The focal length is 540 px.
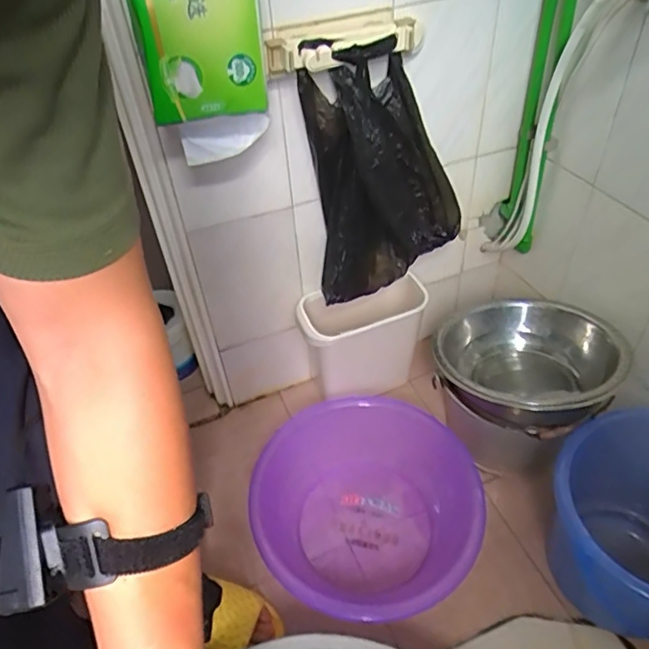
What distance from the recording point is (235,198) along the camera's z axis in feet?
3.170

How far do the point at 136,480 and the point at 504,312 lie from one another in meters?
0.974

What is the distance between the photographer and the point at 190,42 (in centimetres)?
67.1

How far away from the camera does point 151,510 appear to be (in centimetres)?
29.7

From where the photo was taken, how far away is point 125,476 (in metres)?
0.288

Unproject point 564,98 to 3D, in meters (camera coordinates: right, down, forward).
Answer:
(0.423, -0.398, 0.958)

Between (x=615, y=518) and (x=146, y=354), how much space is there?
1.064 m

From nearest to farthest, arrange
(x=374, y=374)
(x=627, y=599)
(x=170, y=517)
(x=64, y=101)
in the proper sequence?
(x=64, y=101) < (x=170, y=517) < (x=627, y=599) < (x=374, y=374)

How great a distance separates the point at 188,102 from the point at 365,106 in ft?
0.916

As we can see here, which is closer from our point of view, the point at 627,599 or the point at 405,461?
the point at 627,599

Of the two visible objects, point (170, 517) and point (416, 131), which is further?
point (416, 131)

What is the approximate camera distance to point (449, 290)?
1.306 metres

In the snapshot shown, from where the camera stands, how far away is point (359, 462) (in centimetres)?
116.9

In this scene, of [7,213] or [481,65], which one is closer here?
[7,213]

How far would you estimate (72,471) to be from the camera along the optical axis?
293 mm

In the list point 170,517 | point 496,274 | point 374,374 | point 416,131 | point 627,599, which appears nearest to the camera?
point 170,517

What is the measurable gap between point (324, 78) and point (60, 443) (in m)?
0.719

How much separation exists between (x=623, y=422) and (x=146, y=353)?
915mm

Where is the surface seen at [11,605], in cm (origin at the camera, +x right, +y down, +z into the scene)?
(-17.8, 16.0, 30.9)

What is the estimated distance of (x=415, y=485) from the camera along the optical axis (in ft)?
3.645

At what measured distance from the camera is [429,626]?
96.5 cm

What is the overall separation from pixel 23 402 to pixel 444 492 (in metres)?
0.810

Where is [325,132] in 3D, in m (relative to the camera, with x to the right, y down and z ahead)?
(0.002, -0.316, 0.895)
